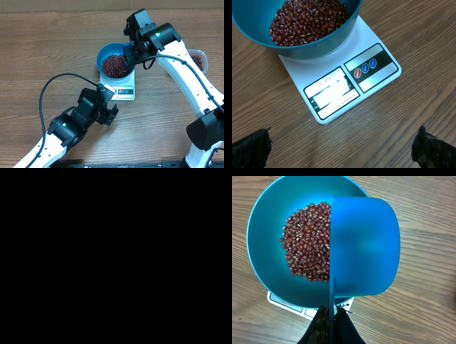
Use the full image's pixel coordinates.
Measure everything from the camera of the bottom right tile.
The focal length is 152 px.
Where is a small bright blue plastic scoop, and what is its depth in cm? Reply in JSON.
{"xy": [362, 246], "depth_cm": 9.3}
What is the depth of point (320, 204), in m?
0.23
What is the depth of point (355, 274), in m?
0.09
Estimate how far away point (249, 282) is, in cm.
30.5
